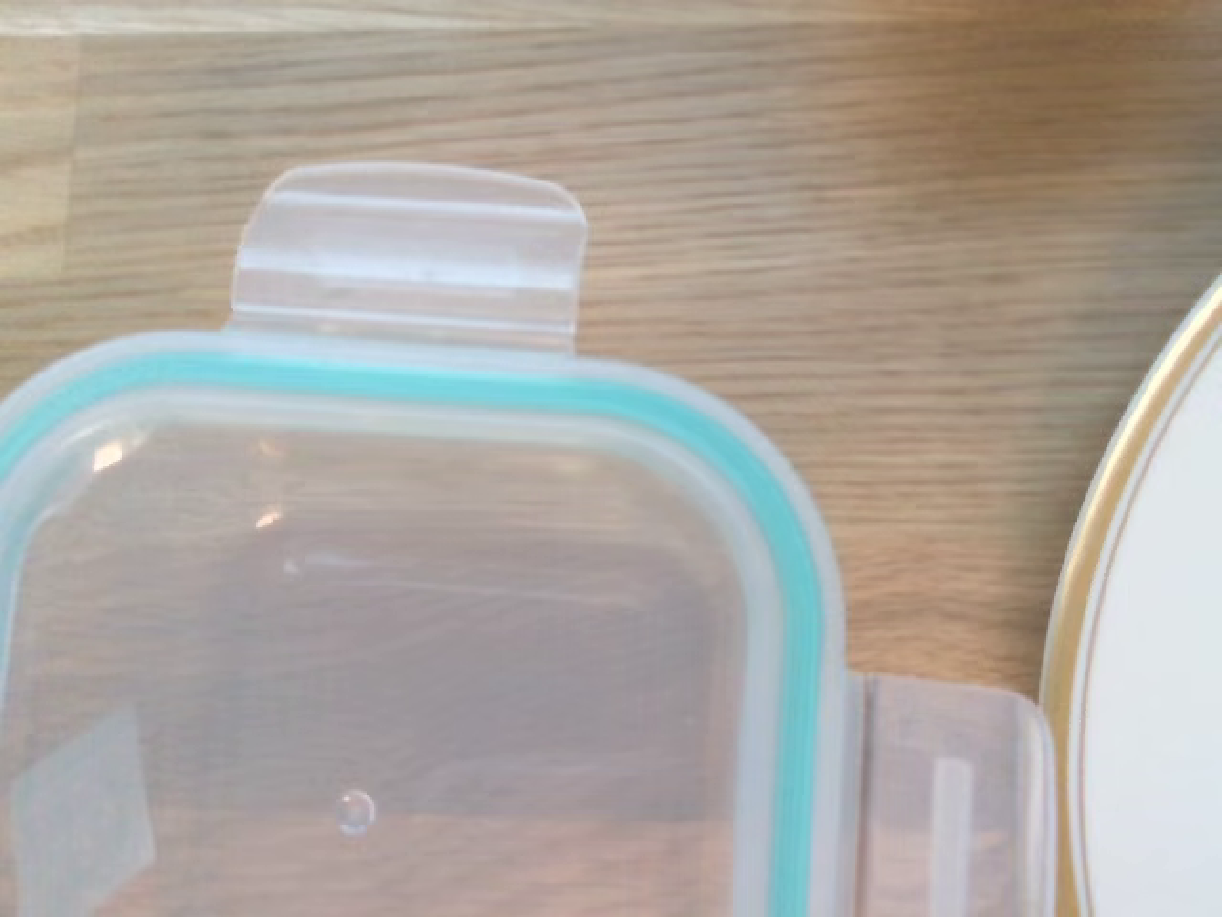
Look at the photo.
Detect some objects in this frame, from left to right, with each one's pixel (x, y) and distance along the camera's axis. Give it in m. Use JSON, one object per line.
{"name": "clear plastic container lid", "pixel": [371, 593], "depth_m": 0.213}
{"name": "white plate", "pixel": [1133, 681], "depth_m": 0.194}

